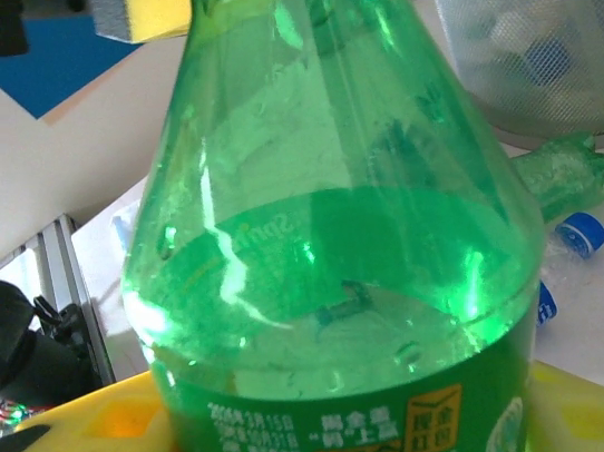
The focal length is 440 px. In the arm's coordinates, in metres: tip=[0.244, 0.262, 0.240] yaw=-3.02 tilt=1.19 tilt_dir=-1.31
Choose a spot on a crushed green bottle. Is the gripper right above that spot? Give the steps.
Crushed green bottle: pixel (563, 174)
Spot straight below the gripper: (360, 380)
Error right in the image ≈ 0.099 m
Error up in the image ≈ 0.203 m
Image right, in the arm's axes = (cos(yaw), sin(yaw)) = (cos(-3.02), sin(-3.02)) = (-0.993, -0.121)
Image up, in the arm's axes = (-sin(yaw), cos(yaw)) = (0.121, -0.993)
Move = error right · image right + error up · image up = 0.099 · (-0.993, -0.121) + 0.203 · (0.121, -0.993) = (-0.074, -0.214) m
New position = tip + move = (0.244, 0.262) + (-0.074, -0.214) = (0.170, 0.048) m
Length of the move = √((-0.074)² + (-0.214)²) = 0.226 m
Lined up (within 0.02 m)? 0.226 ≥ 0.02, so no
